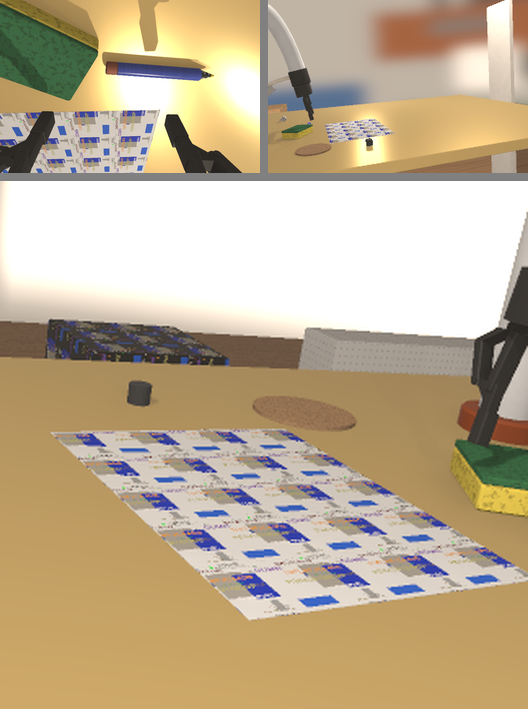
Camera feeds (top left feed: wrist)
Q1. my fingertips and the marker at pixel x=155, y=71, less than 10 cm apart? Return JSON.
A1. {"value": true}

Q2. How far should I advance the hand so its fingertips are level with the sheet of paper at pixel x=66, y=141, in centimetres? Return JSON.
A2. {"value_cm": 6.9}

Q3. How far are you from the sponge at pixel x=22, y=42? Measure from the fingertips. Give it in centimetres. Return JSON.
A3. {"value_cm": 9.4}

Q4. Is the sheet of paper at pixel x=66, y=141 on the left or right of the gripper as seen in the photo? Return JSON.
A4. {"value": "left"}

